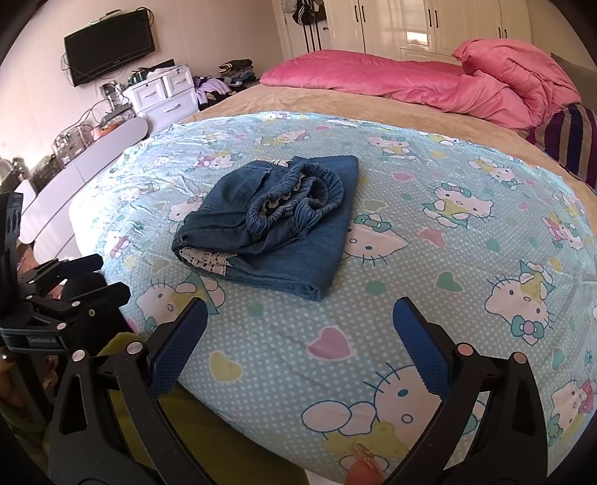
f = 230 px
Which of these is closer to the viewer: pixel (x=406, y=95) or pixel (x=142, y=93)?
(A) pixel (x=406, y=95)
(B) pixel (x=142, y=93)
A

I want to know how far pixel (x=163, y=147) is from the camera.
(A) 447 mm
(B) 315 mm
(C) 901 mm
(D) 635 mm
D

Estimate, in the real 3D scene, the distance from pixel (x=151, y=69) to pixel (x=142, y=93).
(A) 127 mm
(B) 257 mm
B

